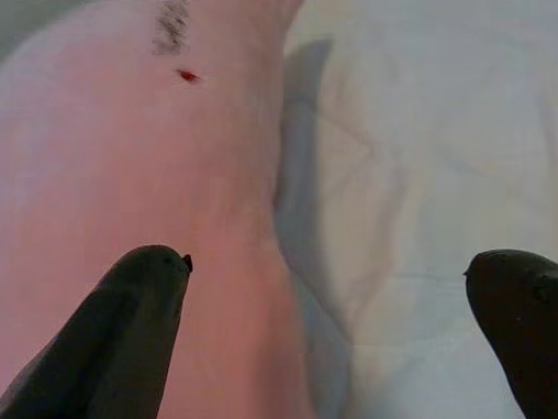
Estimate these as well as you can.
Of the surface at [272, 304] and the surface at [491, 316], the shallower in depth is the surface at [491, 316].
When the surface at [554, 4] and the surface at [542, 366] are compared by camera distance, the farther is the surface at [554, 4].
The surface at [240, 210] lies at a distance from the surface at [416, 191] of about 11.4 centimeters.
